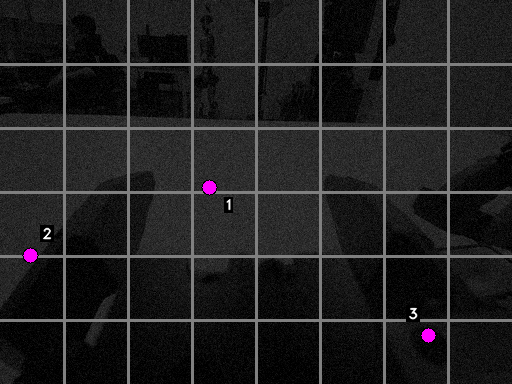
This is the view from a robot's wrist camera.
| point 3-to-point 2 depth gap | 15.2 cm |
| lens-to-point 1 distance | 30.7 cm |
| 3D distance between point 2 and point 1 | 18.4 cm |
